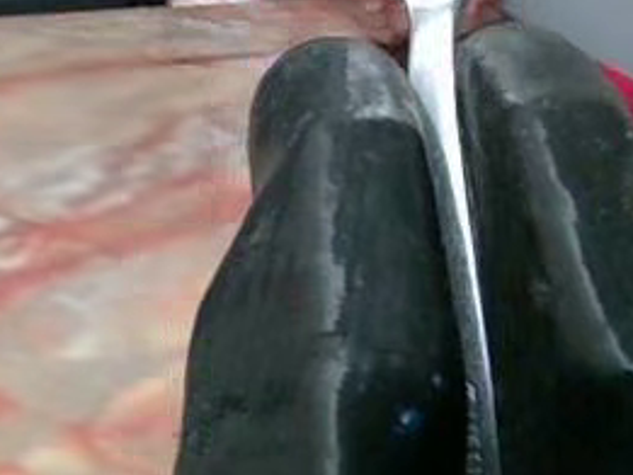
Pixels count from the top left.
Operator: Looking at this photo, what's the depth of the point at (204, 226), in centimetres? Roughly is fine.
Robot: 51 centimetres
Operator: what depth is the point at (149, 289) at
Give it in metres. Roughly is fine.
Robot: 0.46 metres
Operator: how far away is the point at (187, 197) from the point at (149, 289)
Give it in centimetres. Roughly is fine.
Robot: 9 centimetres
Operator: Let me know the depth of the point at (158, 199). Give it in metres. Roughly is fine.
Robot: 0.53 metres
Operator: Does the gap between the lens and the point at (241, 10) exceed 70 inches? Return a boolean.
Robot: false
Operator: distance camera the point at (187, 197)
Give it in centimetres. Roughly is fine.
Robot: 53 centimetres
